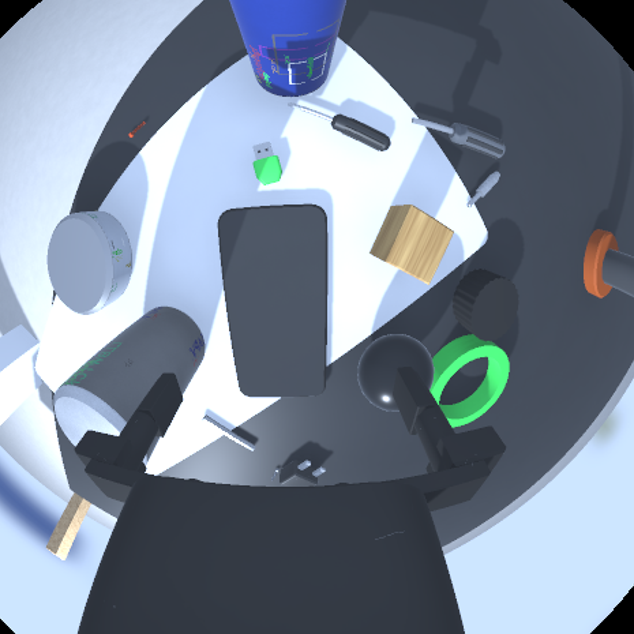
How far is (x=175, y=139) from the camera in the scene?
0.14 metres

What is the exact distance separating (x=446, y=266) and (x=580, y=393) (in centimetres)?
43.7

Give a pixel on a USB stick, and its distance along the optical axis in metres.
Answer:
[266,164], 0.151 metres

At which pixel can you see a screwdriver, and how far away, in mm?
[352,128], 143 mm

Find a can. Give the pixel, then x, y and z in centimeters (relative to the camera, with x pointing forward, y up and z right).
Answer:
(128,374), at (11.0, -2.9, -9.9)

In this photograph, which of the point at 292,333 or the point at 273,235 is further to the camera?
the point at 292,333

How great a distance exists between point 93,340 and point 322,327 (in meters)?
0.23

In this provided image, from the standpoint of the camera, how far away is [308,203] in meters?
0.17

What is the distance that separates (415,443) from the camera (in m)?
0.28

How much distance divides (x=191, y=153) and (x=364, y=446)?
327 mm

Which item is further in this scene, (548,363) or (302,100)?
(548,363)

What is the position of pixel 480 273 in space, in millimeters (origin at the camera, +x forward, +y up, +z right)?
(190, 38, 139)

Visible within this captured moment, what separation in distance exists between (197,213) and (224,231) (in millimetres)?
29

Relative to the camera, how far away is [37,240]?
0.71m

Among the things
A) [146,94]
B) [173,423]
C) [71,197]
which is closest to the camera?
[146,94]

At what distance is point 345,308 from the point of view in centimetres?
20.4

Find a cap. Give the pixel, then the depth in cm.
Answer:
[486, 304], 17.9 cm

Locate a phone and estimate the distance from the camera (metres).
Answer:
[276, 297], 0.189 metres

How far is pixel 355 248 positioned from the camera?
0.614 ft

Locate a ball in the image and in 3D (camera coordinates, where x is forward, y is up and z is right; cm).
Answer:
(385, 366), at (17.0, -3.3, 4.6)

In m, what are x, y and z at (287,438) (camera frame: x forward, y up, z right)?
(0.255, -0.129, -0.031)

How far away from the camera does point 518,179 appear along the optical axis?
0.17 metres

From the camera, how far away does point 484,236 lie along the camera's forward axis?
188 mm
